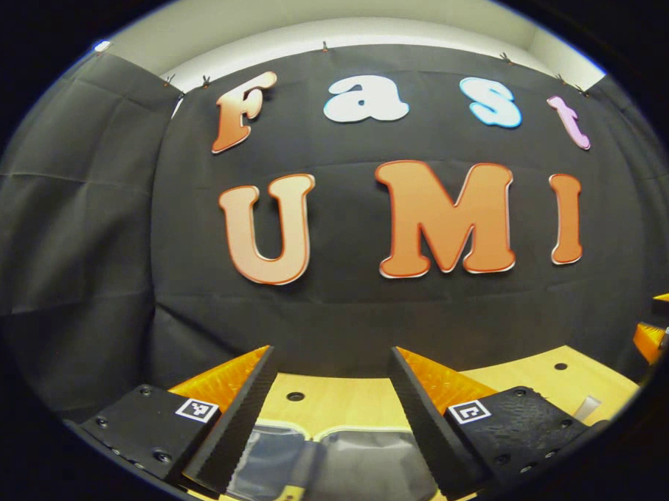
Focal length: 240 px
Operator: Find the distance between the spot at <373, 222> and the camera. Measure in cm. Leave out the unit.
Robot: 58.0
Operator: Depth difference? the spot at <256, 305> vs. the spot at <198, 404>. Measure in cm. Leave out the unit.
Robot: 60.8
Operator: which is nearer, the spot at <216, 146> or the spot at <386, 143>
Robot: spot at <386, 143>
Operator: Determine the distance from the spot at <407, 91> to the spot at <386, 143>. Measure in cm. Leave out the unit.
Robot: 22.9
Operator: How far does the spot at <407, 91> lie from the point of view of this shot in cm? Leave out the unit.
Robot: 52.1
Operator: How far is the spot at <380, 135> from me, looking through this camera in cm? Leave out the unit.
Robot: 54.9
